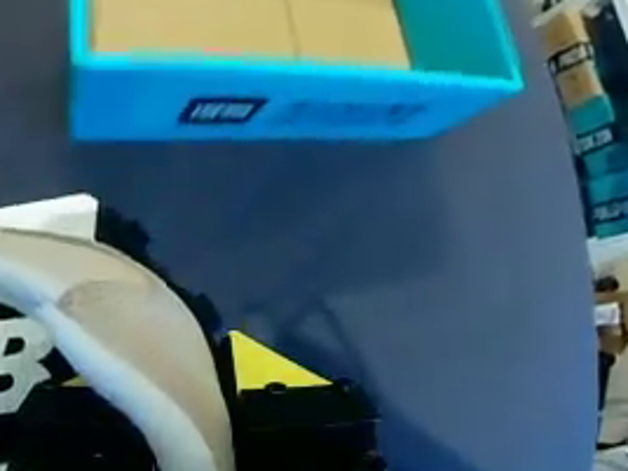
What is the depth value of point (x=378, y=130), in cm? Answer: approximately 45.5 centimeters
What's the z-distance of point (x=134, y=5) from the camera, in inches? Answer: approximately 15.1 inches
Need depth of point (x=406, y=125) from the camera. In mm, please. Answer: approximately 452 millimeters
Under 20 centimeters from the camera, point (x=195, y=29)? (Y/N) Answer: N
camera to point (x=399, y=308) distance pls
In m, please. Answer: approximately 0.478 meters
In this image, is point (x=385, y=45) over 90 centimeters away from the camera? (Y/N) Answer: N
